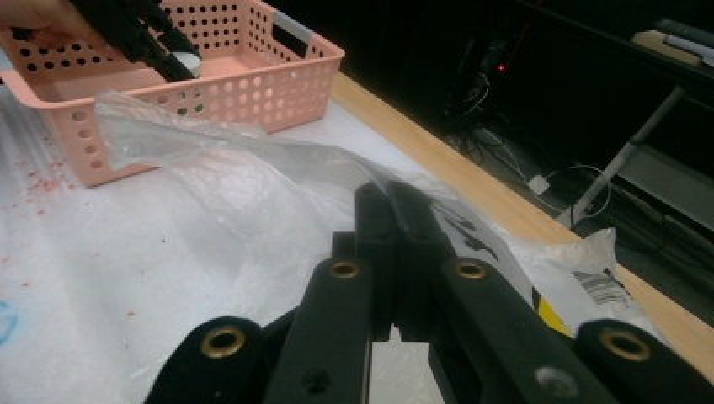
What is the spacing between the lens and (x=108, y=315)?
23.4 cm

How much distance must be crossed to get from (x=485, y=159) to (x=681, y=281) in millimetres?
883

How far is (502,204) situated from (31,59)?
0.534m

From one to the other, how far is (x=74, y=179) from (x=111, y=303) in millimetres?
139

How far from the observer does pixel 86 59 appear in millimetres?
410

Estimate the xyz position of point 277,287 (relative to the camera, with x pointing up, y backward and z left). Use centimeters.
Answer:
(-6.3, -26.9, 5.8)

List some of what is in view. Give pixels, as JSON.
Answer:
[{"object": "clear plastic bag", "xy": [251, 184]}]

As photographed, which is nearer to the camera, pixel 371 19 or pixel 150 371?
pixel 150 371

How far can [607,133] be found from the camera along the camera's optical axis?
140.2 cm

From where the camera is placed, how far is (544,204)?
1.556m

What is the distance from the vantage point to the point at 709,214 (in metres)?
1.249

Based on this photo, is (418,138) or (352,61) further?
(352,61)

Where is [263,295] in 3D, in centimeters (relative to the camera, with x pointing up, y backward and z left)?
(-6.8, -26.5, 6.7)

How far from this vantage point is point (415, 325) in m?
0.082

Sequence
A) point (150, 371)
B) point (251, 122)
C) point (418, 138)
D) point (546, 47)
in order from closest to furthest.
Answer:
point (150, 371), point (251, 122), point (418, 138), point (546, 47)

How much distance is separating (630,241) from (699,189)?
0.332 metres

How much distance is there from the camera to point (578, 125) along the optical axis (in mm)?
1513

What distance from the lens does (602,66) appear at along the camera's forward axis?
4.553 feet
